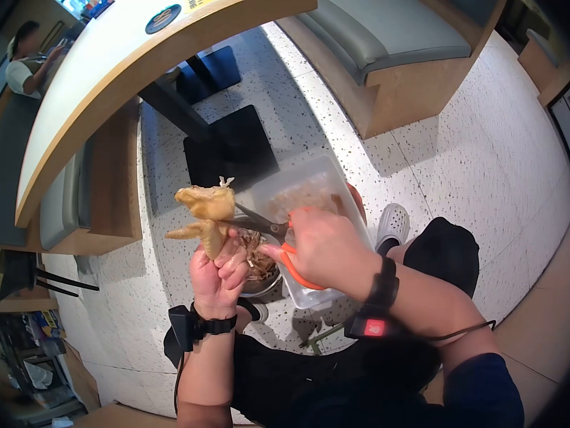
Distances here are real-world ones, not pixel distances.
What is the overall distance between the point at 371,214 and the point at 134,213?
108.2 cm

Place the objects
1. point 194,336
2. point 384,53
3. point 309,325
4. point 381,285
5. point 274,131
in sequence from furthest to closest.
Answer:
point 274,131 → point 309,325 → point 384,53 → point 194,336 → point 381,285

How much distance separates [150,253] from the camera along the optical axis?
904 millimetres

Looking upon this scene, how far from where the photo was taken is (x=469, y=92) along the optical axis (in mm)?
693

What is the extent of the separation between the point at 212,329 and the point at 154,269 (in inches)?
31.48

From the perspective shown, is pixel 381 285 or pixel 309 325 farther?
pixel 309 325

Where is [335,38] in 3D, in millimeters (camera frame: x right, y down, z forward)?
(136, -444, 415)

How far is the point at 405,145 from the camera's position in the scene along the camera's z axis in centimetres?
77.4

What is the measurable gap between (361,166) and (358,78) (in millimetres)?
407

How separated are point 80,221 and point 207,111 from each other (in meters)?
0.781

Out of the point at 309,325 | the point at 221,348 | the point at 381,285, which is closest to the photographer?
the point at 381,285

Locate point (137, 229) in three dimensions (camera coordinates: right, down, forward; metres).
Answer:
(-0.731, 0.080, 0.910)

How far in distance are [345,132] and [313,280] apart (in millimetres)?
729

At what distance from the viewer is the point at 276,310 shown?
78.9 centimetres

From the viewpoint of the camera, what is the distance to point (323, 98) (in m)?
0.859

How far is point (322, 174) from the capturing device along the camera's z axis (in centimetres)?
55.2

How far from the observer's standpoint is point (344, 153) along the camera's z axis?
824mm

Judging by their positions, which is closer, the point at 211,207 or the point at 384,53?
the point at 211,207

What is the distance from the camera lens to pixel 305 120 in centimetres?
86.4

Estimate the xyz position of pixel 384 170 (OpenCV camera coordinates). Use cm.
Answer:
(39.0, -16.8, 78.4)

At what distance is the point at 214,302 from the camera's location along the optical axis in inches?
11.51

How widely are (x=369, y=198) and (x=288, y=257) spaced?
1.968 ft

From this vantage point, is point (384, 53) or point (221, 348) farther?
point (384, 53)
